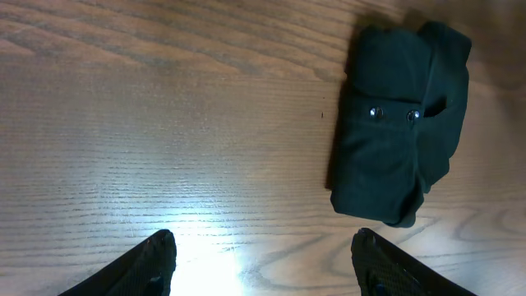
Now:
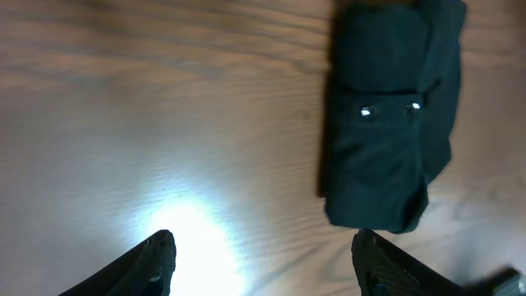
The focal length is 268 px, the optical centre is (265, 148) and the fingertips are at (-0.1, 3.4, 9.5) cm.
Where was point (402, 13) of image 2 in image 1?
[409, 37]
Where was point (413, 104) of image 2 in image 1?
[415, 112]
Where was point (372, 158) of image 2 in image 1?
[376, 154]
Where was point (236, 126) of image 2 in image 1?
[262, 115]
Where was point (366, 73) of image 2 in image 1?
[375, 82]
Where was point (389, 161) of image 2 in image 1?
[391, 158]
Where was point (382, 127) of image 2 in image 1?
[386, 127]
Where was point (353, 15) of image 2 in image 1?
[368, 35]
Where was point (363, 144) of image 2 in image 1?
[369, 140]
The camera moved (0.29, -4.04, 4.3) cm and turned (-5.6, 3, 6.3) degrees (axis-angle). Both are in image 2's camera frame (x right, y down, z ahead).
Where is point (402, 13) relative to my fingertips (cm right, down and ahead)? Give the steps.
Match in image 1: (409, 37)
Lens distortion: small
With the camera's turn undone = (409, 37) rotated by (5.6, -3, -6.3) degrees = (383, -7)
Parallax in y = -7 - 13 = -20 px
Pixels from centre = -7 - 148 = -155 px
Depth = (focal length * move down - pixels from centre * move ahead) / parallax = (268 * (-4.04) - (-155) * 4.3) / (-20) = (-1082.72 - (-666.5)) / (-20) = -416.22 / (-20) = 20.8 cm
Right of the camera ~ 10.8 cm
Down from the camera ~ -10.7 cm
Offset = (right, down, depth) - fingertips = (10.8, -10.7, 20.8) - (-0.1, 3.4, 9.5) = (10.9, -14.1, 11.3) cm
Is that point where the fingertips would close? no
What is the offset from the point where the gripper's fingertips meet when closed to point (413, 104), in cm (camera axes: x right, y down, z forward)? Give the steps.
Match in image 1: (415, 112)
Lens distortion: small
With the camera's turn undone = (415, 112) rotated by (5.6, -3, -6.3) degrees = (394, 71)
Parallax in y = 71 - 104 = -33 px
Pixels from centre = 71 - 148 = -77 px
Depth = (focal length * move down - pixels from centre * move ahead) / parallax = (268 * (-4.04) - (-77) * 4.3) / (-33) = (-1082.72 - (-331.1)) / (-33) = -751.62 / (-33) = 22.8 cm
Right of the camera ~ 12.8 cm
Down from the camera ~ -3.8 cm
Offset = (right, down, depth) - fingertips = (12.8, -3.8, 22.8) - (-0.1, 3.4, 9.5) = (12.9, -7.2, 13.3) cm
Is that point where the fingertips would close? no
